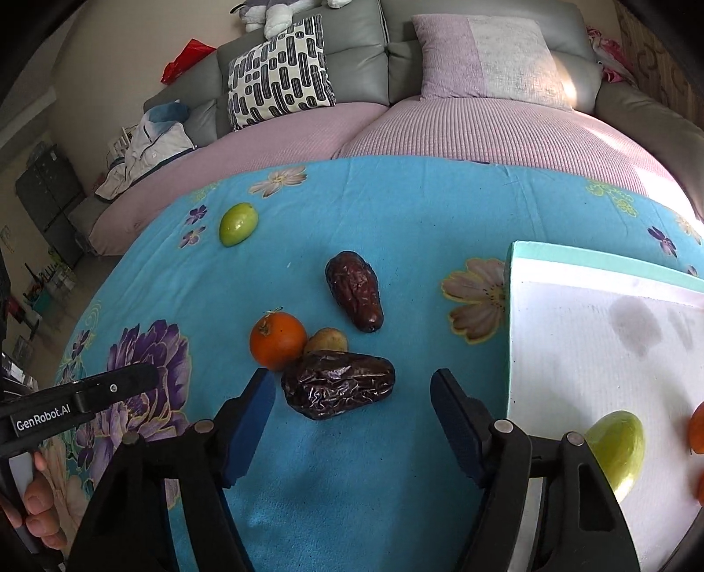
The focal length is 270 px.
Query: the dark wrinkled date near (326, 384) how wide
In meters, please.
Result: 0.031 m
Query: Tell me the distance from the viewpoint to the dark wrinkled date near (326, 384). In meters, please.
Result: 0.118 m
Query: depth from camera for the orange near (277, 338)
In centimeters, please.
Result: 14.6 cm
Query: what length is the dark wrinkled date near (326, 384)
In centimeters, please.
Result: 5.2 cm
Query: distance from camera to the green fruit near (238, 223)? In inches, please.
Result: 10.1 in
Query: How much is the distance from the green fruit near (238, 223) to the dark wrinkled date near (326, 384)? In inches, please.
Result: 8.3 in
